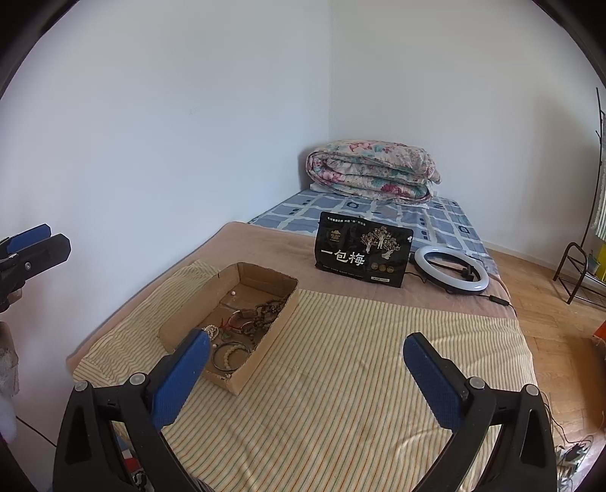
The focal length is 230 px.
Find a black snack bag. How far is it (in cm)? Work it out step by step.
Pixel: (352, 246)
Edges: (315, 239), (408, 259)
Span in the image = √((408 - 315)² + (259 - 239)²) = 95 px
Actual span ≈ 23.4 cm
Distance = focal length × actual span / span in the image = 230 × 23.4 / 95 = 56.7 cm
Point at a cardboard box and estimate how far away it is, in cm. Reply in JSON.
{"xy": [255, 284], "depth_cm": 52.6}
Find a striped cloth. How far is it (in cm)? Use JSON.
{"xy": [331, 412], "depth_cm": 29.3}
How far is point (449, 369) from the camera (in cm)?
7.2
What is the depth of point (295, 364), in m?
0.37
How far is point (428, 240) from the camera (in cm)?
81.9
